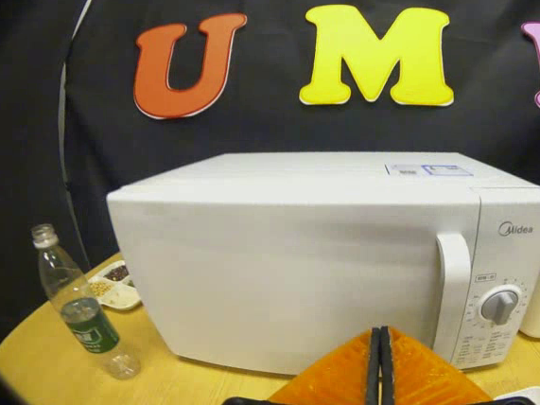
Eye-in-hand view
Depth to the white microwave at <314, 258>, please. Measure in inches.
around 8.5 in
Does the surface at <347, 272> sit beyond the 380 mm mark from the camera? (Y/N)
N
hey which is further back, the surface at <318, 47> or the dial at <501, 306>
the surface at <318, 47>
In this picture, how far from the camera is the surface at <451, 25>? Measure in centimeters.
around 53.0 cm
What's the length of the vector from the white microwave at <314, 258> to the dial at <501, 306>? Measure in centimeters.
around 18.0 cm
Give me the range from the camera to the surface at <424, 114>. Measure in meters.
around 0.606 m
